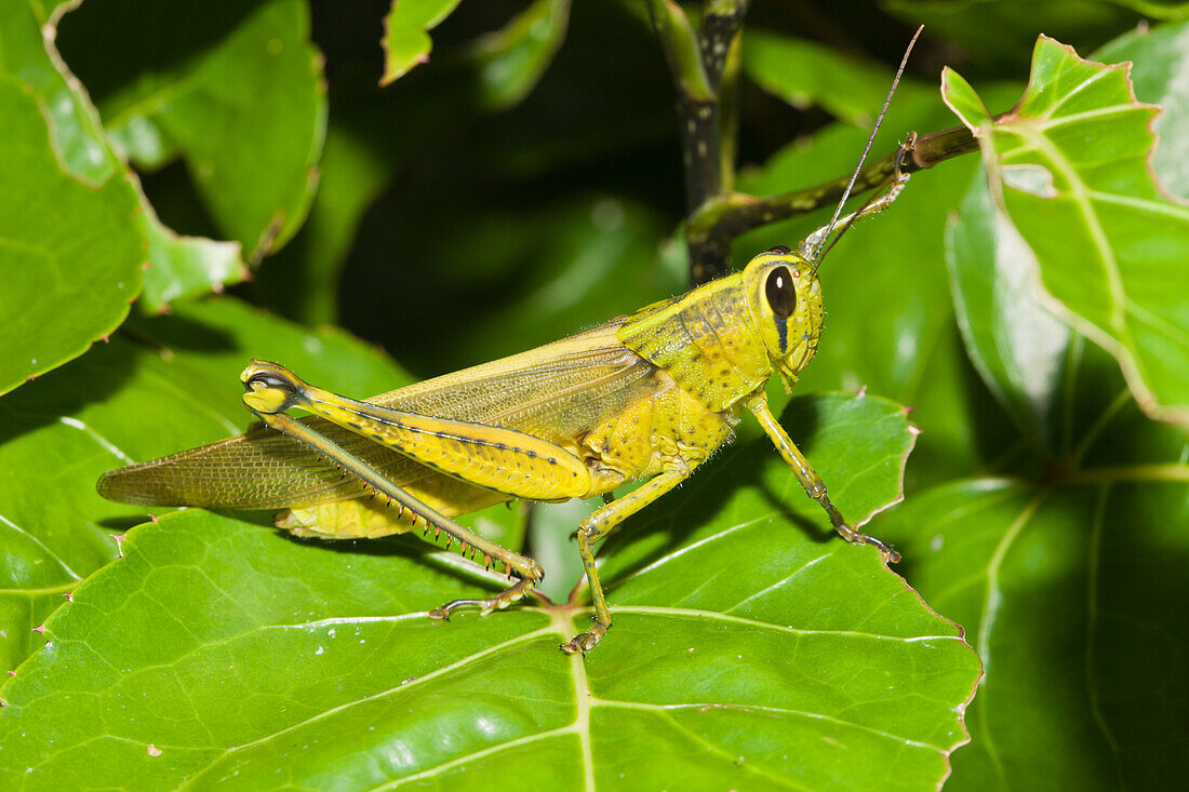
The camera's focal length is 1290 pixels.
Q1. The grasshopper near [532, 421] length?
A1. ~0.058 metres

